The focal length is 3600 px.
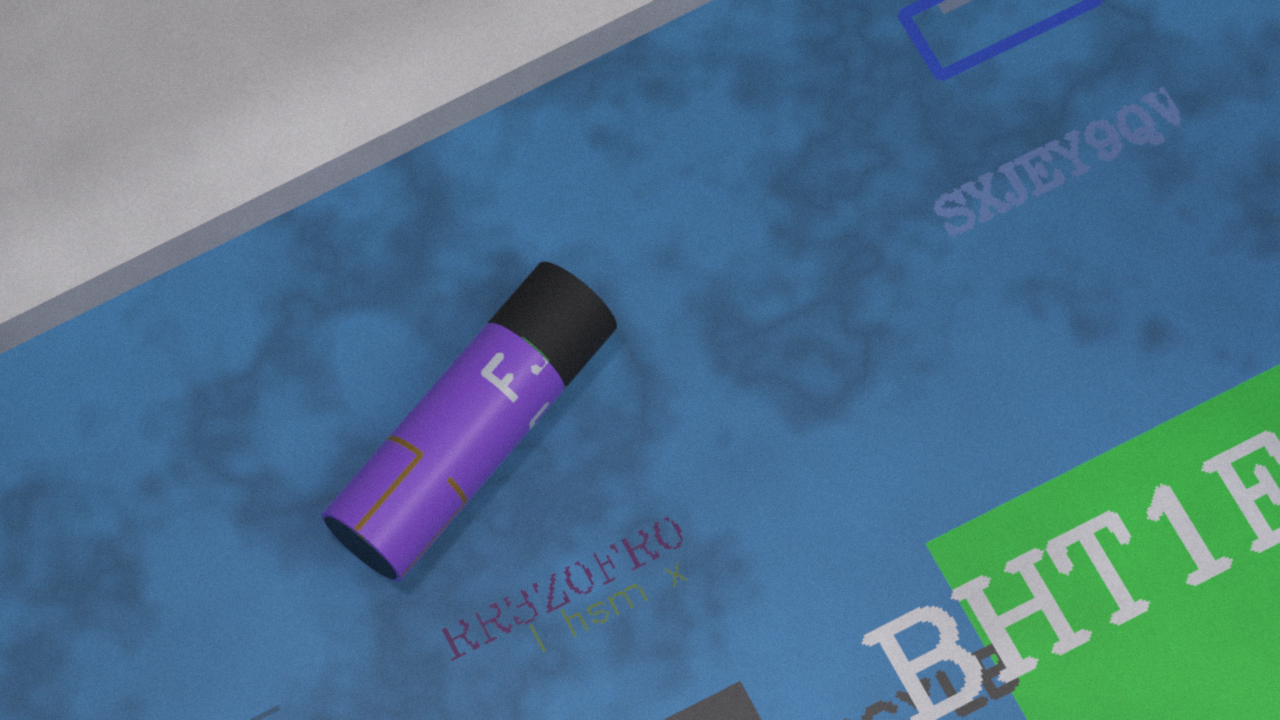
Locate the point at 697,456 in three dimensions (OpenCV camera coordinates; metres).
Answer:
(0.012, 0.020, 0.740)

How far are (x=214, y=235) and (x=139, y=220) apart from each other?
17 mm

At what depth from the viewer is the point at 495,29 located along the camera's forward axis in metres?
0.762

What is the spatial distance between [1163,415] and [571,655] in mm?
132

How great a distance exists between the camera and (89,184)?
75.1cm

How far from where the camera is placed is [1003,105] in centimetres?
76.7

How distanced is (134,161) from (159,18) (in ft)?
0.110

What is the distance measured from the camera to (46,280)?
2.440ft

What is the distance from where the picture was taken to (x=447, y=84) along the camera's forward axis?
2.486ft

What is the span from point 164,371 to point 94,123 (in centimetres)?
5.5

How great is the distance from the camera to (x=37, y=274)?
744mm

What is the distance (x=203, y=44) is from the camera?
763 mm

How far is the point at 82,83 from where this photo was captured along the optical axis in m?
0.760

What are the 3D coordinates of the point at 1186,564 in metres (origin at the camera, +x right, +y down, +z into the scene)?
(0.111, 0.041, 0.729)

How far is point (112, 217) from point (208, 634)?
9.0cm

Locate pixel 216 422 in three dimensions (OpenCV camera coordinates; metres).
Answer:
(-0.088, 0.013, 0.745)

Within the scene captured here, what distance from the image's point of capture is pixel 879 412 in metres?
0.742

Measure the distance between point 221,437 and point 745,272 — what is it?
4.51 inches
